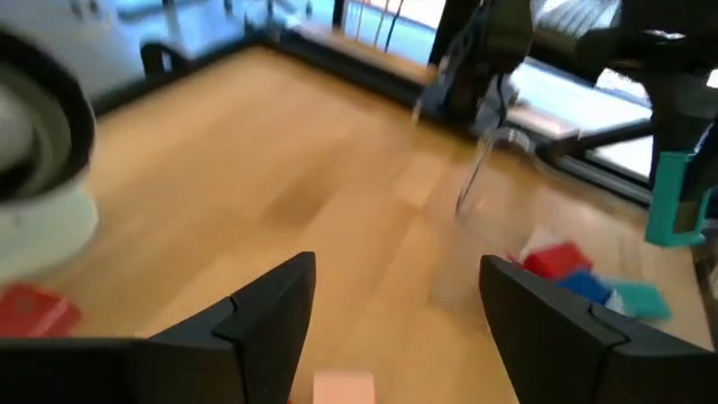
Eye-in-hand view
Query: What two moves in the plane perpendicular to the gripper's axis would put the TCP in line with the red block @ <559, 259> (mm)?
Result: 186 mm right / 119 mm down
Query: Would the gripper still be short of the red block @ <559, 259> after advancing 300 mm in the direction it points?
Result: No
